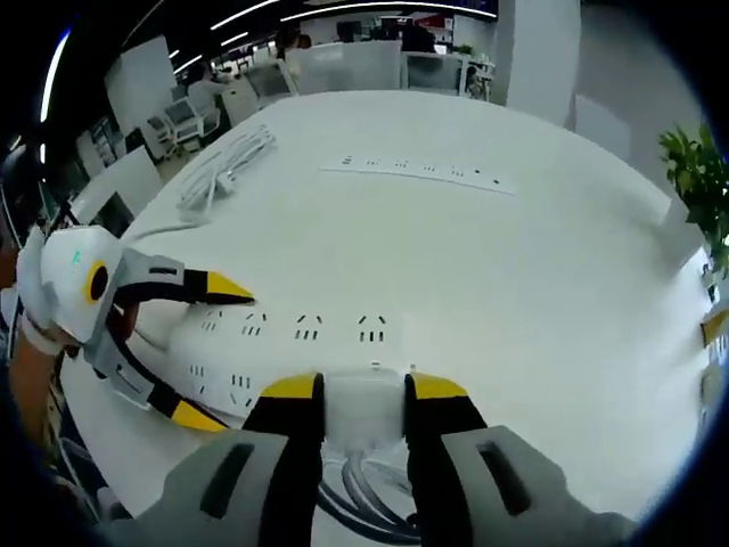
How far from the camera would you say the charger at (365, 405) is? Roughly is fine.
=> 9 cm or so.
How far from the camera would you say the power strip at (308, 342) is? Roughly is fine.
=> 15 cm or so.
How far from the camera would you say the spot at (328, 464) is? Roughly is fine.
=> 13 cm or so.
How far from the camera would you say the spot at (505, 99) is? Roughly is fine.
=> 158 cm or so.
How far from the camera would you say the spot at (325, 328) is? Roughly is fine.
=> 16 cm or so.
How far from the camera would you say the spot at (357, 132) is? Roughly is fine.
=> 41 cm or so.
